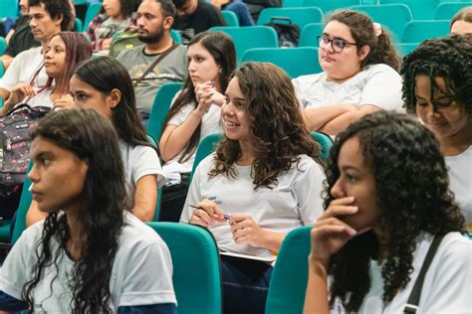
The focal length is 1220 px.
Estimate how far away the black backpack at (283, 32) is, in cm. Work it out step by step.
Endpoints: (266, 25), (297, 25)
True size ~ 20.5 cm
Size in the image = 297 - 266 = 31 px
Depth = focal length * true size / size in the image = 1220 * 20.5 / 31 = 806.8 cm
